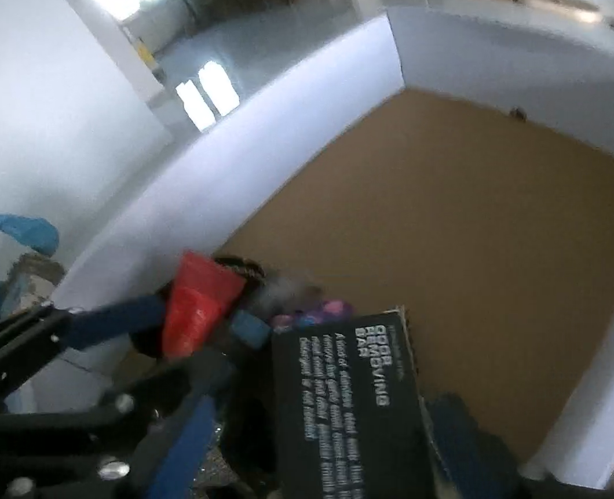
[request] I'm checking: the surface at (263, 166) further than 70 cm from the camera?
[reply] Nope
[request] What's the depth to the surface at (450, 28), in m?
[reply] About 0.277 m.
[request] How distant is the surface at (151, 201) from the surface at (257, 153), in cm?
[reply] Roughly 10.1 cm in a straight line.
